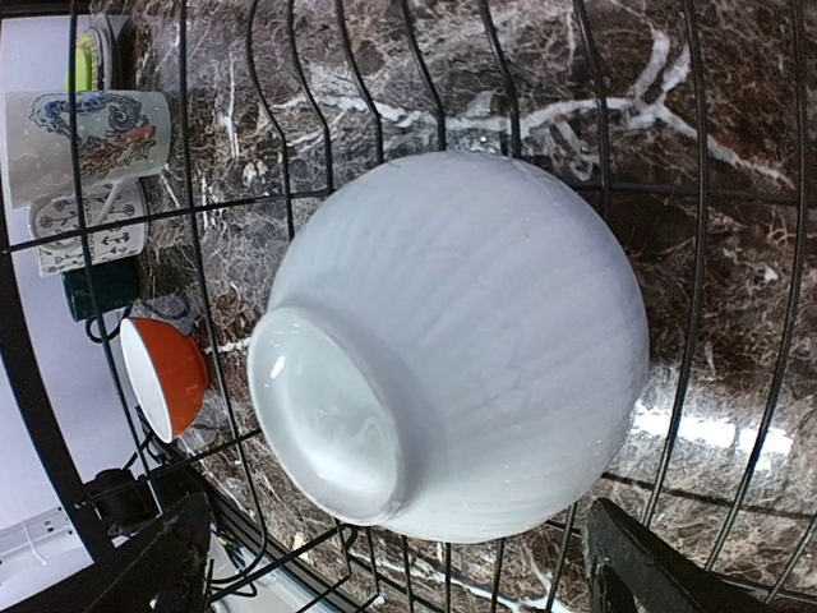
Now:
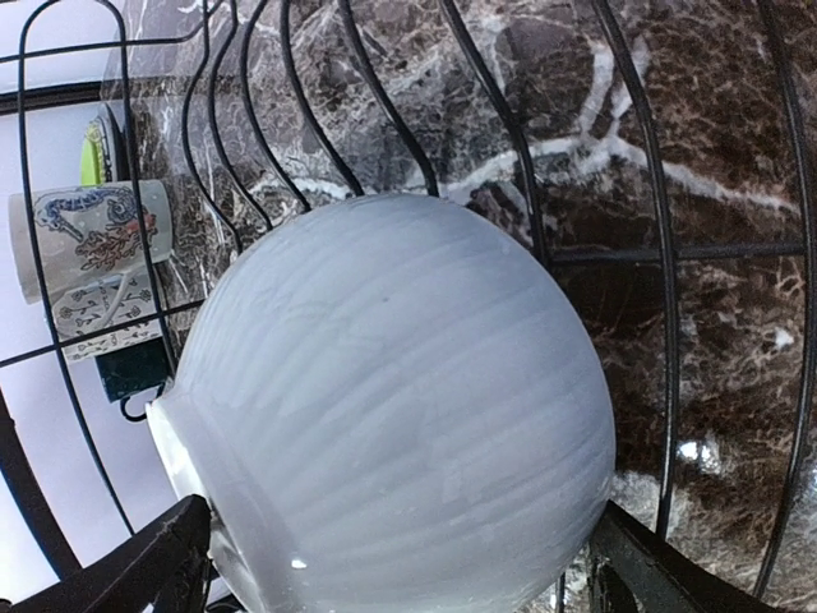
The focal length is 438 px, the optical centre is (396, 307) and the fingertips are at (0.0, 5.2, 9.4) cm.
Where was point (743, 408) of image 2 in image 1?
[736, 326]
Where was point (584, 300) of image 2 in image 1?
[619, 227]
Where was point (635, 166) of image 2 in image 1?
[673, 130]
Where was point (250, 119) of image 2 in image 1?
[290, 37]
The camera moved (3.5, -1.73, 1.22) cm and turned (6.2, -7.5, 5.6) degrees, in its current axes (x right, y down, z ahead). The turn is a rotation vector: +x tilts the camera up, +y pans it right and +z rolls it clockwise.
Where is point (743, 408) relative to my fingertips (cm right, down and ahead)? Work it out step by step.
In image 1: (736, 326)
Lens distortion: too large to triangulate
Depth by eye ≈ 7.6 cm
Right of the camera ≈ 7.9 cm
Down from the camera ≈ 2.3 cm
Offset = (right, down, depth) - fingertips = (7.9, 2.3, 7.6) - (0.0, 5.2, 9.4) = (7.9, -2.9, -1.8) cm
If I closed now, would that point be between the fingertips? no
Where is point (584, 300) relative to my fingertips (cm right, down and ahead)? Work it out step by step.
In image 1: (619, 227)
Lens distortion: too large to triangulate
Depth by eye ≈ 10.2 cm
Right of the camera ≈ 4.7 cm
Down from the camera ≈ -0.2 cm
Offset = (right, down, depth) - fingertips = (4.7, -0.2, 10.2) - (0.0, 5.2, 9.4) = (4.7, -5.4, 0.8) cm
If I closed now, would that point be between the fingertips? no
